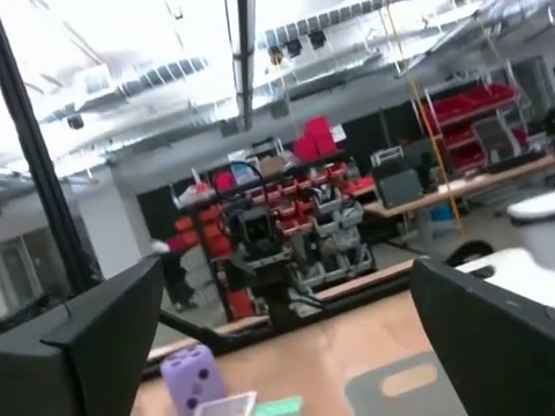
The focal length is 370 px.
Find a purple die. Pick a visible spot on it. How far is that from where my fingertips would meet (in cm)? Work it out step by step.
Where the fingertips would meet: at (290, 274), depth ≈ 10.9 cm
Purple die: at (189, 369), depth ≈ 56.7 cm
Forward = object depth - fingertip depth = 56.7 - 10.9 = 45.8 cm
Right of the fingertips ≈ -11.0 cm
Down from the fingertips ≈ 22.3 cm
Straight-line distance = √(forward² + right² + down²) = √(45.8² + (-11.0)² + 22.3²) = 52.1 cm
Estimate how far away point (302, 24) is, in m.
4.267
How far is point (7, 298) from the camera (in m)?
4.564
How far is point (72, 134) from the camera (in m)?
4.403
